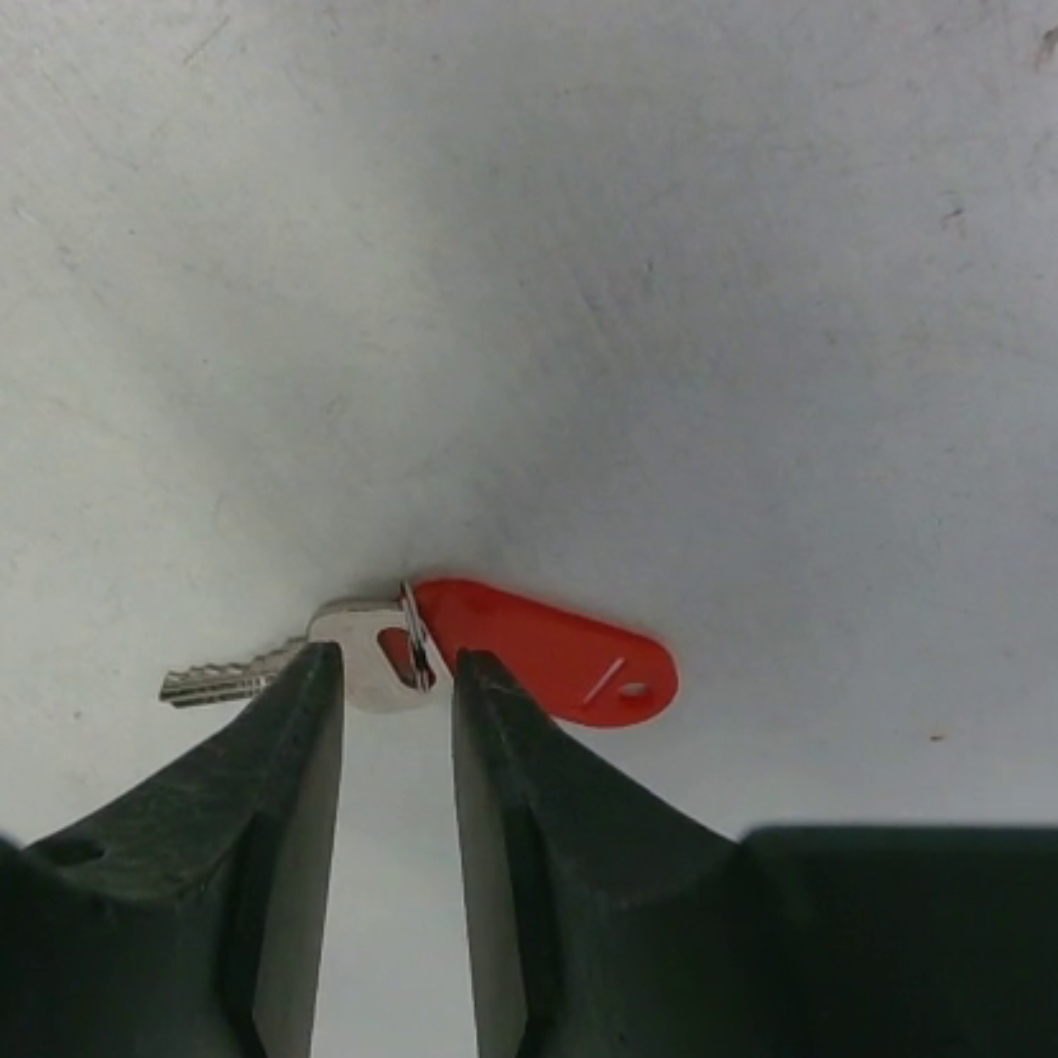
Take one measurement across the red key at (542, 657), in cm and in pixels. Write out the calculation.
Real size ≈ 4.3 cm
Edges: (424, 620), (672, 698)
Size in the image = √((672 - 424)² + (698 - 620)²) = 260 px
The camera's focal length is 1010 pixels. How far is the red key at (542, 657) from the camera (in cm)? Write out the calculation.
Depth = focal length · real size / size in the image = 1010 · 4.3 / 260 = 16.7 cm
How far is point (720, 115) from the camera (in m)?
0.105
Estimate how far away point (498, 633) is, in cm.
15.6
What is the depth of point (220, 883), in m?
0.061
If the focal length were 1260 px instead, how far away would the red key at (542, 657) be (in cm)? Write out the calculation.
Depth = focal length · real size / size in the image = 1260 · 4.3 / 260 = 20.8 cm
